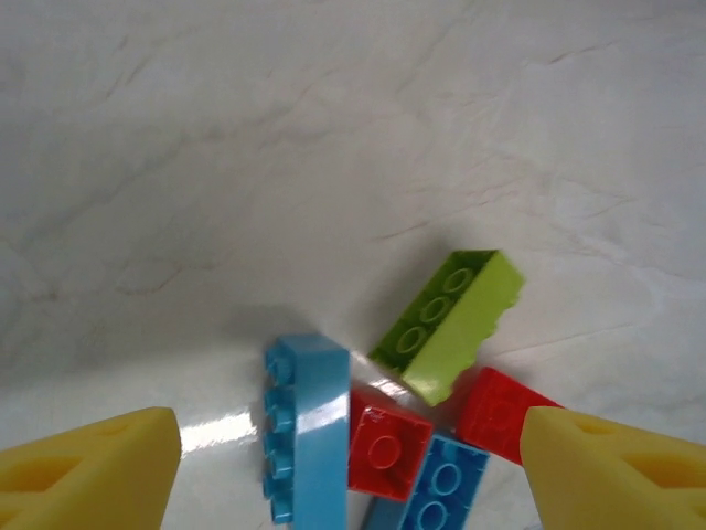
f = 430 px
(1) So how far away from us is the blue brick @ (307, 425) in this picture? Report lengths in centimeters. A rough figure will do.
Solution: 14 centimeters
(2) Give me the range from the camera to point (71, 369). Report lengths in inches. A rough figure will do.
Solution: 6 inches
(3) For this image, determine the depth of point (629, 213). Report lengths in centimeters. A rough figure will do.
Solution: 24 centimeters
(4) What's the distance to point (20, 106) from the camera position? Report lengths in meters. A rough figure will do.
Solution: 0.14 meters
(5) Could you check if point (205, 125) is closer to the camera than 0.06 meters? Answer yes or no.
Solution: no
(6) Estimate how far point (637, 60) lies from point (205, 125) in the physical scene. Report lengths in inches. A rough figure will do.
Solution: 9 inches
